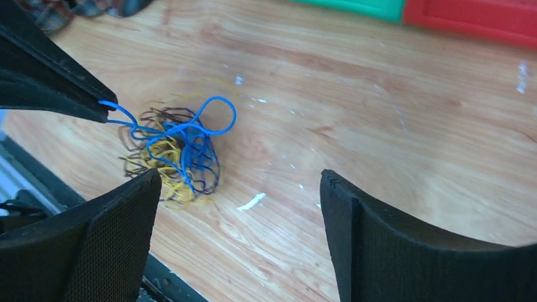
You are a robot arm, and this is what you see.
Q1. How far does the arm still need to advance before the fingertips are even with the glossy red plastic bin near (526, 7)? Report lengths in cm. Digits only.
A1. 12.0

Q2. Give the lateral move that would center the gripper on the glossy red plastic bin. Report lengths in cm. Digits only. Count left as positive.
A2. -18.6

